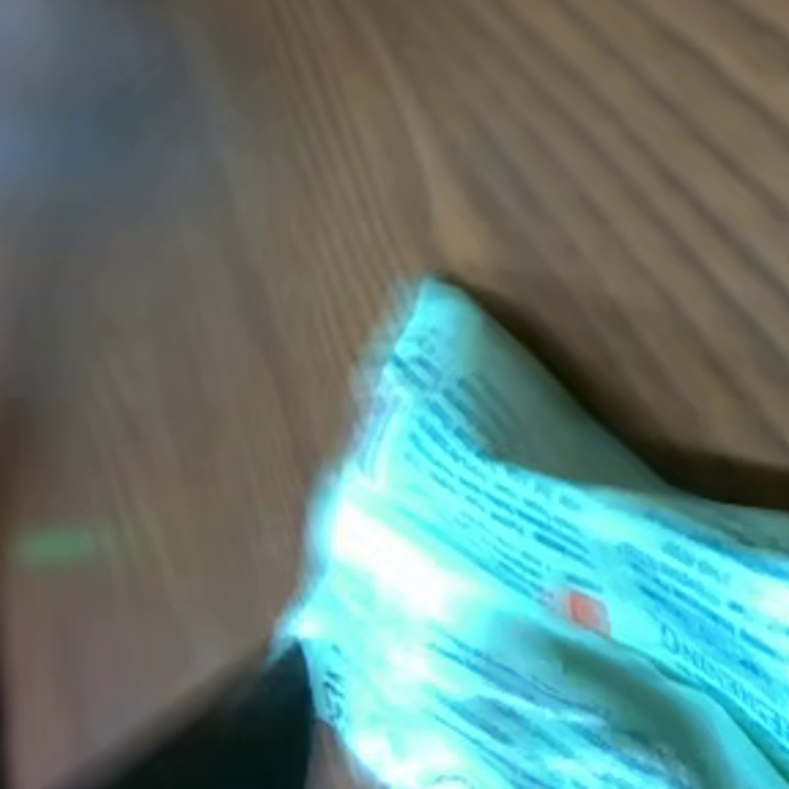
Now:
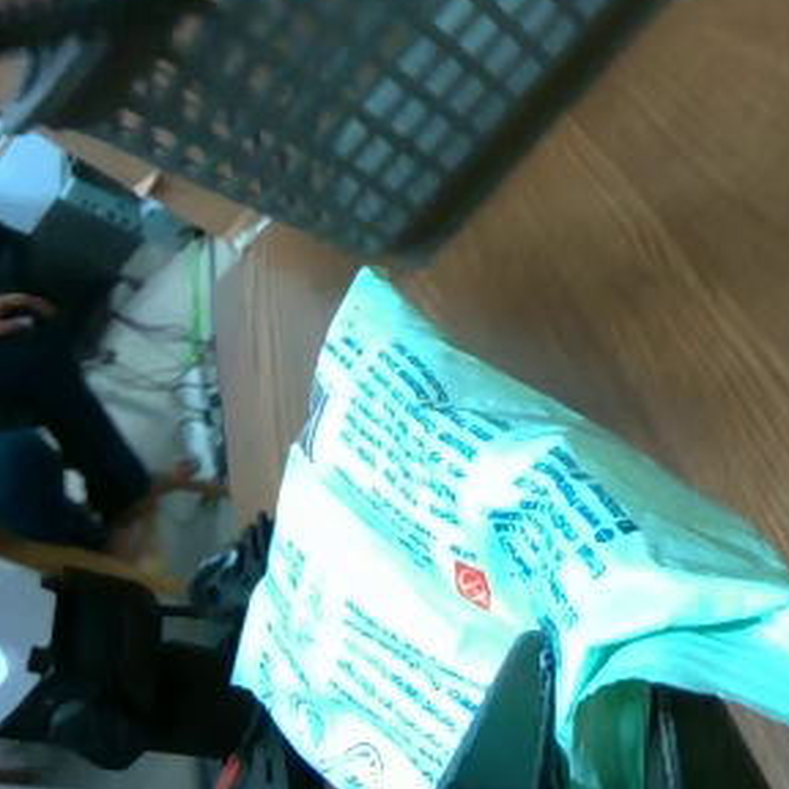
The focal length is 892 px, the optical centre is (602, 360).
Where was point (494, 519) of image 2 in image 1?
moved
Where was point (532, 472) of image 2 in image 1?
moved
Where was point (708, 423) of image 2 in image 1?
[242, 100]
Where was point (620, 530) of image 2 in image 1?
moved
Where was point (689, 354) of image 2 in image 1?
out of view
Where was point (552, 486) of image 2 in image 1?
moved
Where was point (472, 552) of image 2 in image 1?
moved
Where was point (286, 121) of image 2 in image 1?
out of view
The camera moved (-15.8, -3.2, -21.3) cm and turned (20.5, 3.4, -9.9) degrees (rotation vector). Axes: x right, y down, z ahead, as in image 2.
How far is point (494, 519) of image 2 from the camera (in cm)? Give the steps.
Match in image 1: it moved, so can't triangulate
Depth by eye: about 12.3 cm
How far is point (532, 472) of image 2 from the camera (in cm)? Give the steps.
Match in image 1: it moved, so can't triangulate
Depth by eye: about 11.6 cm
